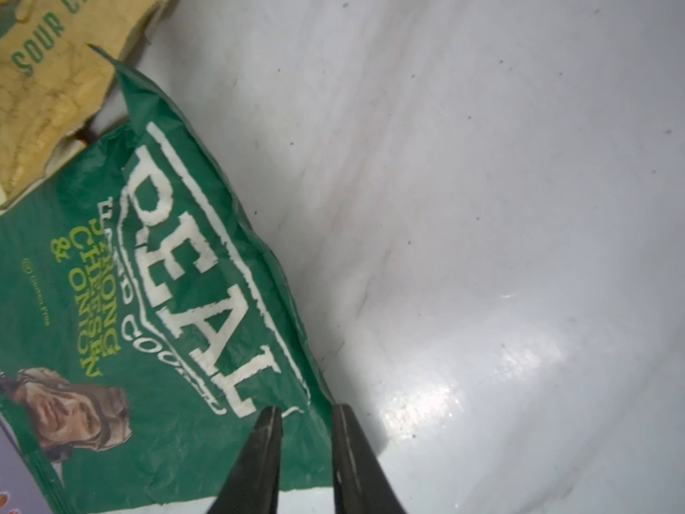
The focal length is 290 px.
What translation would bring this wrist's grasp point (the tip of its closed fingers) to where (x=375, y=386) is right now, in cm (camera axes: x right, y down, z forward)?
(2.6, 0.2, 3.4)

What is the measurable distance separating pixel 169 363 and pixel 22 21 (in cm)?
16.9

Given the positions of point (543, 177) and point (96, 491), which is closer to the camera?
point (543, 177)

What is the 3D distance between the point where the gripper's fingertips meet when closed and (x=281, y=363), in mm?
35

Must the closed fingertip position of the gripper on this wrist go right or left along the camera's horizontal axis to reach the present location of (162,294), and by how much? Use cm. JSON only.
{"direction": "left", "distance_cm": 6.4}

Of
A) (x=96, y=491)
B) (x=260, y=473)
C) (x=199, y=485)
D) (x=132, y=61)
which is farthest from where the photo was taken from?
(x=96, y=491)

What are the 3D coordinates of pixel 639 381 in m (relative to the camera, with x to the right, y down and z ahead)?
(0.095, 0.038, 0.107)

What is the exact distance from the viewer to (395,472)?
0.432 feet

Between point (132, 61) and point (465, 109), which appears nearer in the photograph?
point (465, 109)

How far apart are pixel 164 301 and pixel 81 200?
0.081 metres

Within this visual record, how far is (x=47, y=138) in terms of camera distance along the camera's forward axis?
12.0 cm

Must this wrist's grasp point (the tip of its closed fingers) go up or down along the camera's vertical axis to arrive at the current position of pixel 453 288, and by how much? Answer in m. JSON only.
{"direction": "up", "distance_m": 0.039}

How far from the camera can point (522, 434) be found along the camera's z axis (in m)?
0.117

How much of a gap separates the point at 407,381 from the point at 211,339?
8.6cm

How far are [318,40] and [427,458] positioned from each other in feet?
0.542

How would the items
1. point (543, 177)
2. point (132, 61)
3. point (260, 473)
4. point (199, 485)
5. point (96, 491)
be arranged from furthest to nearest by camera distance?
point (96, 491)
point (199, 485)
point (132, 61)
point (543, 177)
point (260, 473)

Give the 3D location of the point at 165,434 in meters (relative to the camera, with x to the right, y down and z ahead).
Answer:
(-0.104, 0.097, 0.157)

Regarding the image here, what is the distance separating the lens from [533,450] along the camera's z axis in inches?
4.62

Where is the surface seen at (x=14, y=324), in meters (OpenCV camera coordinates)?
(-0.196, 0.038, 0.147)

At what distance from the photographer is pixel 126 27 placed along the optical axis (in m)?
0.116

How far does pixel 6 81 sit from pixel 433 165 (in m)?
0.199

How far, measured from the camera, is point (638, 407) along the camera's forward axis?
0.355 feet

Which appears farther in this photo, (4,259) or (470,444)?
(4,259)

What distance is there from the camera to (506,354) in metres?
0.114

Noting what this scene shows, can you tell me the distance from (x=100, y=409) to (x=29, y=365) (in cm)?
4.7

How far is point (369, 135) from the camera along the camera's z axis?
4.45 inches

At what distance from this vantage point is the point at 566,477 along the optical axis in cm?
11.7
